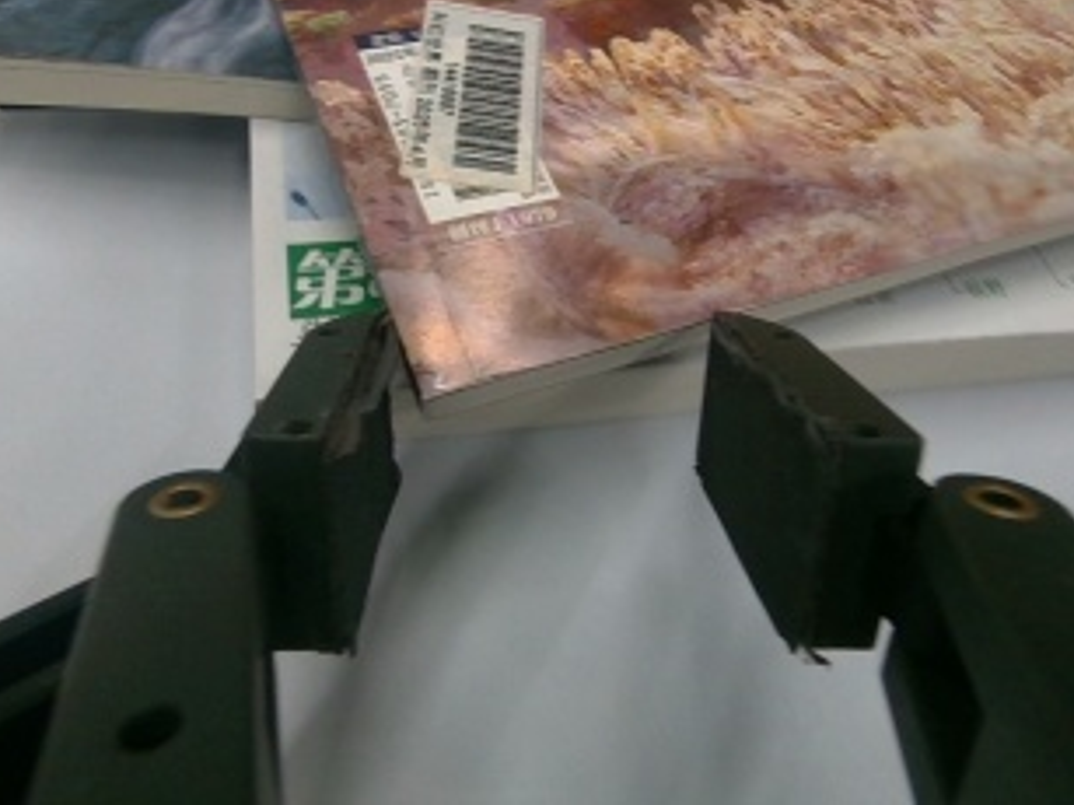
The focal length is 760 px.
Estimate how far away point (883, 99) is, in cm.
13.0
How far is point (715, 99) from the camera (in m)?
0.125
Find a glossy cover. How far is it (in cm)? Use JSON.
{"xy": [830, 127], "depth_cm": 12.5}
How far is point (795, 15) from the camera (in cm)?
13.7
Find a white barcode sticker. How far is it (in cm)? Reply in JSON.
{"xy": [477, 103], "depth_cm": 11.7}
